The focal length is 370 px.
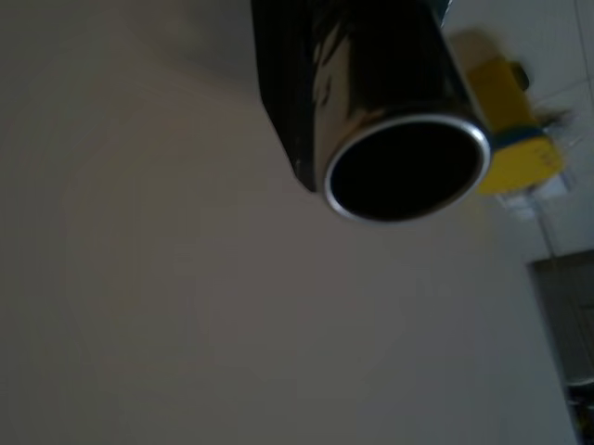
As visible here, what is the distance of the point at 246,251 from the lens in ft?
0.964

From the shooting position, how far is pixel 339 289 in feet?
1.226

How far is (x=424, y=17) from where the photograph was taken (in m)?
0.096

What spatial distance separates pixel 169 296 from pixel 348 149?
0.182m

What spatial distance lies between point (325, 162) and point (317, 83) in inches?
1.00

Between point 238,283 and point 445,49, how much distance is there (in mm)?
217

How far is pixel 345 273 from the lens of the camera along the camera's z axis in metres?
0.391

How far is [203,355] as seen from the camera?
0.779 feet

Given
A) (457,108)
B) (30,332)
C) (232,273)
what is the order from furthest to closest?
(232,273), (30,332), (457,108)

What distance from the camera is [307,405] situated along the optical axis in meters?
0.292

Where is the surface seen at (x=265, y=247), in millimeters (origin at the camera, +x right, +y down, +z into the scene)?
(-26, 15, 312)

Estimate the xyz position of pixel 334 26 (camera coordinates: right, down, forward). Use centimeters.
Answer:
(1.0, -5.7, 10.2)

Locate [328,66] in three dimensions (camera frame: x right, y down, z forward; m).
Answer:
(0.008, -0.044, 0.098)

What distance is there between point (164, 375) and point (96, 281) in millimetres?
66

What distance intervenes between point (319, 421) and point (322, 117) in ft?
0.900

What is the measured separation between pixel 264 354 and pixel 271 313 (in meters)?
0.032

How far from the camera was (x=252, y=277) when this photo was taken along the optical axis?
0.291 metres

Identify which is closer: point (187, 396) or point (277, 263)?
point (187, 396)

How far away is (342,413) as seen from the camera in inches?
12.62

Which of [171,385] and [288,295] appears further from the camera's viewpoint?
[288,295]

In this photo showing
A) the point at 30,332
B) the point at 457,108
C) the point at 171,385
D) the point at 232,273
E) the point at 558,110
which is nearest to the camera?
the point at 457,108

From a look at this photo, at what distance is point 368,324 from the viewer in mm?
394

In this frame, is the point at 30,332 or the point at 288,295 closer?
the point at 30,332
